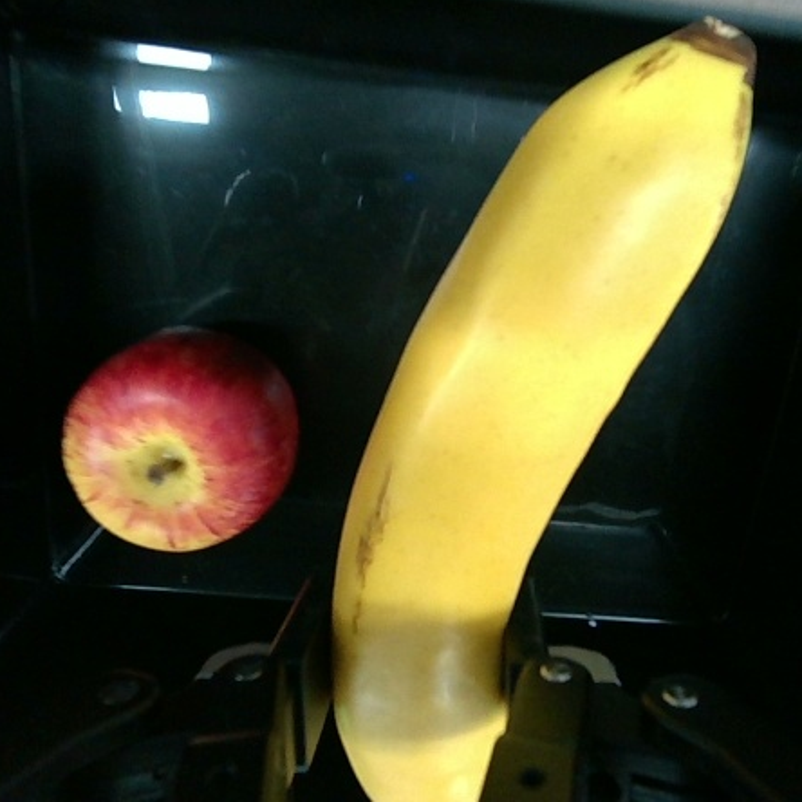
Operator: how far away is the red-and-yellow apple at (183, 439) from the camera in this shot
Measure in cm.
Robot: The depth is 21.3cm.
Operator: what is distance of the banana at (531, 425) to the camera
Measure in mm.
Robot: It's about 116mm away.
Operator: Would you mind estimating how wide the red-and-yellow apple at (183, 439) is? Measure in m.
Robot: Around 0.073m across.
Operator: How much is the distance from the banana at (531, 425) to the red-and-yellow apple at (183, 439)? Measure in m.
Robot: Estimated: 0.137m.
